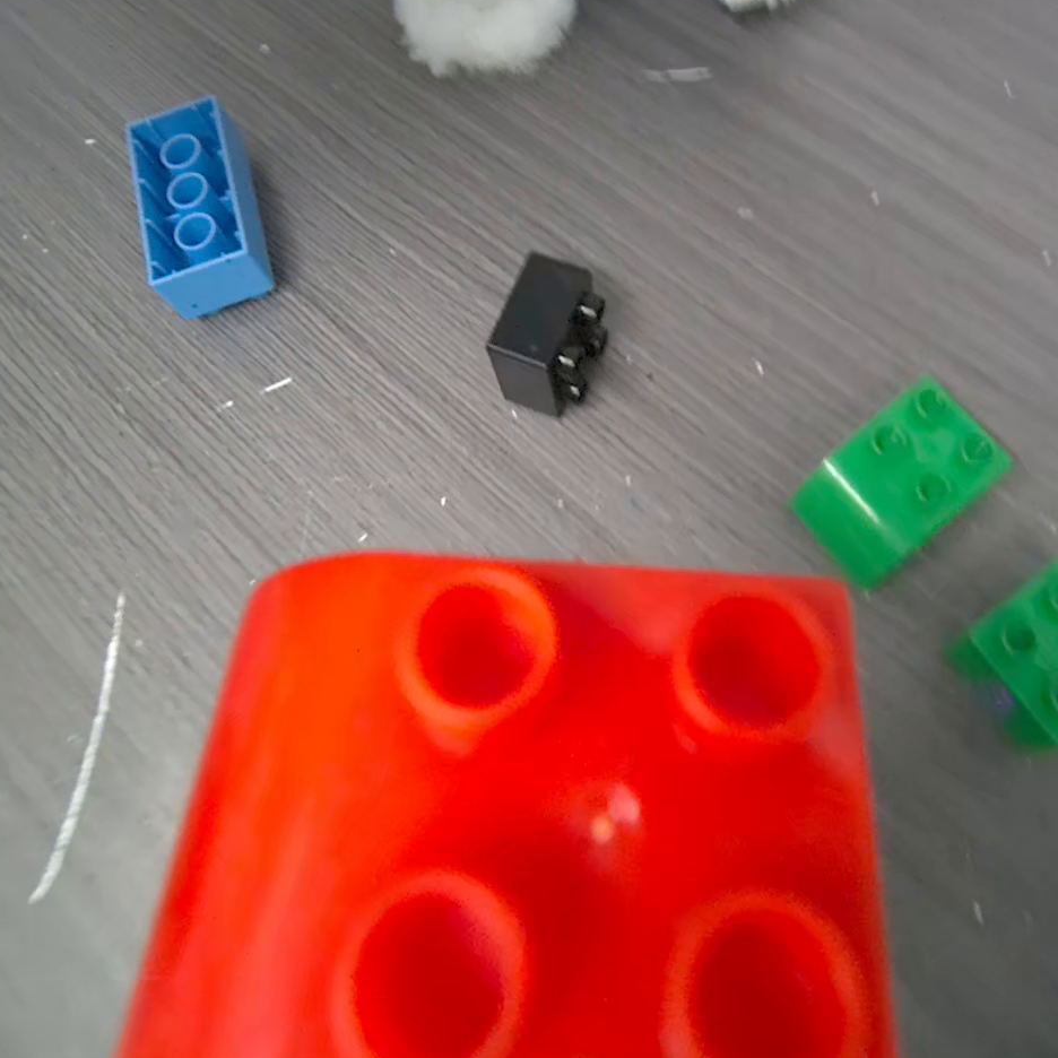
The green square brick @ <925, 460>, as compared with the blue eight-stud lego brick @ <208, 267>, is found further to the right in the image.
Vertical direction in the photo, the blue eight-stud lego brick @ <208, 267> to the green square brick @ <925, 460>: down.
